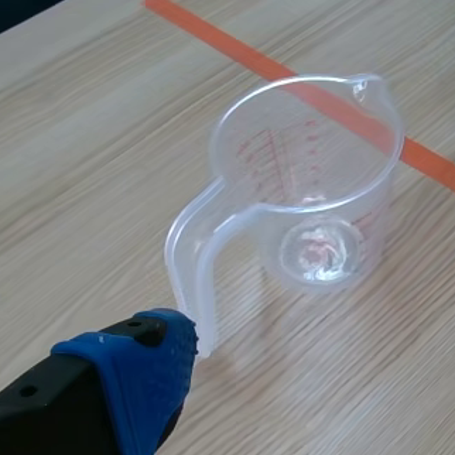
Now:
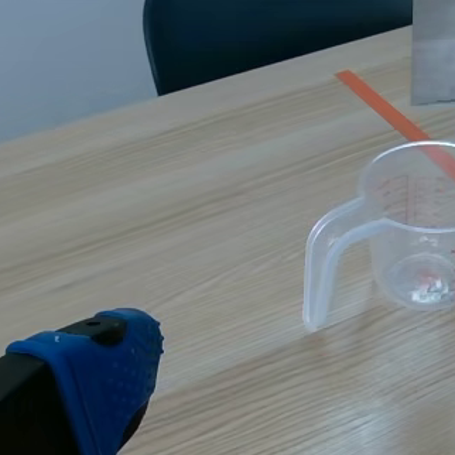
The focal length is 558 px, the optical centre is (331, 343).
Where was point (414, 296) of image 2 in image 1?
[315, 275]
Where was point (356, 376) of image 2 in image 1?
[276, 398]
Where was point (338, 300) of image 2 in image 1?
[226, 303]
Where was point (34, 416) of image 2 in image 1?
on the gripper
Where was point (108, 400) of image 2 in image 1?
on the gripper
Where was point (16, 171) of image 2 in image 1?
out of view
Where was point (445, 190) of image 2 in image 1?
[320, 136]
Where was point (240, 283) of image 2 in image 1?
[98, 312]
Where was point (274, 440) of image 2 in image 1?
out of view
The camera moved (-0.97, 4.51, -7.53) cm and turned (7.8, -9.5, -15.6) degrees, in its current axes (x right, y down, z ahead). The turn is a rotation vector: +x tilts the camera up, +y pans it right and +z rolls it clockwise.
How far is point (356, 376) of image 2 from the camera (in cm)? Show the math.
Match in image 1: (276, 398)
Lens distortion: small
Without the rotation = (276, 398) rotated by (-7.8, 9.5, 15.6) degrees = (344, 470)
Disparity in y = 470 − 376 = 94 px
Pixels from centre = 470 − 343 = 127 px
Depth = (focal length × move down − pixels from centre × move ahead) / disparity = (558 × 4.51 − 127 × (-7.53)) / 94 = (2516.58 − (-956.31)) / 94 = 3472.89 / 94 = 36.9 cm
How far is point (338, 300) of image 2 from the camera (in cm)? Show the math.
Match in image 1: (226, 303)
Lens distortion: small
Without the rotation = (226, 303) rotated by (-7.8, 9.5, 15.6) degrees = (323, 364)
Disparity in y = 364 − 300 = 64 px
Pixels from centre = 364 − 343 = 21 px
Depth = (focal length × move down − pixels from centre × move ahead) / disparity = (558 × 4.51 − 21 × (-7.53)) / 64 = (2516.58 − (-158.13)) / 64 = 2674.71 / 64 = 41.8 cm
